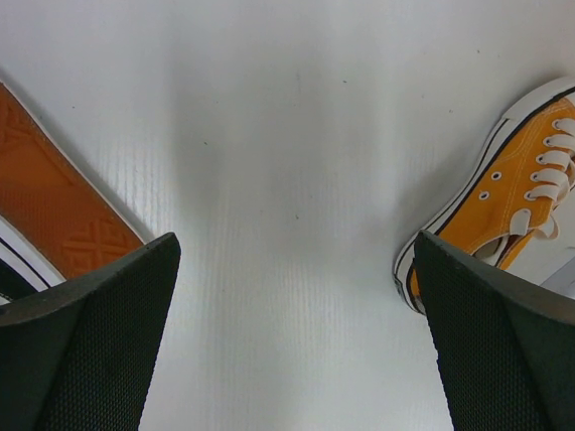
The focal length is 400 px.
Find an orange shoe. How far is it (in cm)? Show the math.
Position in the image: (548, 139)
Opposite edges: (487, 138), (566, 194)
Size in the image = sqrt((566 - 487)**2 + (194 - 138)**2) = 97 px
True size ~ 7.5 cm
Distance = focal length * true size / size in the image = 400 * 7.5 / 97 = 30.9 cm
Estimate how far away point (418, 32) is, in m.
0.319
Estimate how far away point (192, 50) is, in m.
0.277
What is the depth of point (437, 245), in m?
0.126
